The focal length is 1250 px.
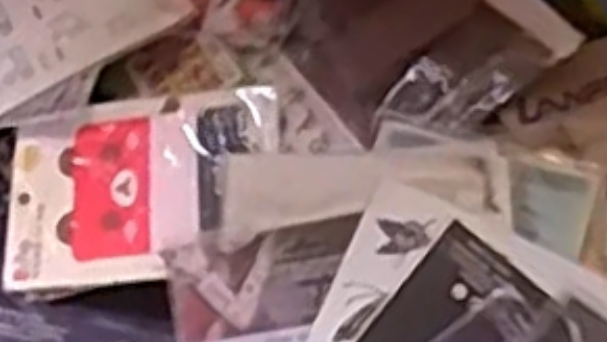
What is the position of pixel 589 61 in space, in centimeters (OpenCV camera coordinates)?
(17.7, -6.8, 77.6)

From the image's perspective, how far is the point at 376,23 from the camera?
0.818m

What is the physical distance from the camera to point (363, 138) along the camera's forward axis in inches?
30.44

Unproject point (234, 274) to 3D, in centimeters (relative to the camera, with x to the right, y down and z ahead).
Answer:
(-4.2, 6.2, 76.1)

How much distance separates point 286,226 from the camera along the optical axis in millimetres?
753

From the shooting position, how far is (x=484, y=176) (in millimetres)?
716

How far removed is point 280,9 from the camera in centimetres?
85.6

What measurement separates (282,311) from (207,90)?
0.171 meters

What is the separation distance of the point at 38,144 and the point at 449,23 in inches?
10.99

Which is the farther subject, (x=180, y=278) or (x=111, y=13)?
(x=111, y=13)

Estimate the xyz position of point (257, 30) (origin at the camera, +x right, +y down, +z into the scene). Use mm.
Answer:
(-31, -96, 852)

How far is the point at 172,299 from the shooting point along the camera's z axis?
77.0 cm

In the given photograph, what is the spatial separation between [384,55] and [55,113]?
22.1cm

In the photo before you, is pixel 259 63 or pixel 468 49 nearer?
pixel 468 49

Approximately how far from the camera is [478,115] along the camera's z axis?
29.57 inches

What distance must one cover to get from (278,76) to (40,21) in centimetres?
17.3

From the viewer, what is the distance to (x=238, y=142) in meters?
0.792

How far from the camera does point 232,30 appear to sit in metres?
0.856

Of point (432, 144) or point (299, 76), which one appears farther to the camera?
point (299, 76)

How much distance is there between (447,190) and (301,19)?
18.8 cm

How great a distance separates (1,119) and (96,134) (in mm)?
70
